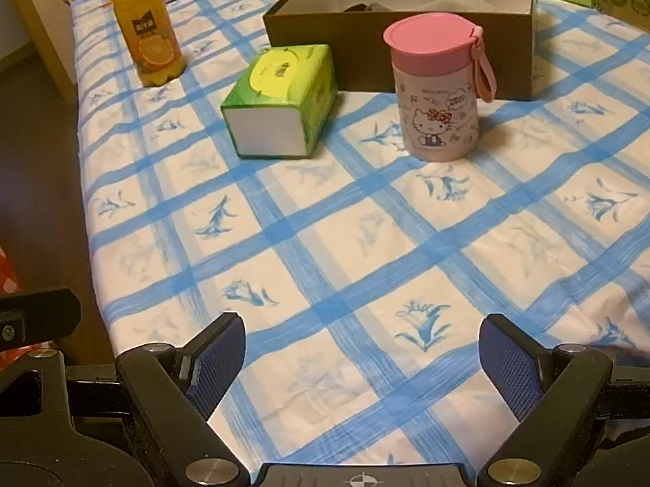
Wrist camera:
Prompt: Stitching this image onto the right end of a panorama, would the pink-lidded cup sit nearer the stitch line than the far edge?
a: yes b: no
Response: b: no

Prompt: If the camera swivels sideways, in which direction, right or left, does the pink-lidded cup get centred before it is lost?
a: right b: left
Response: a: right

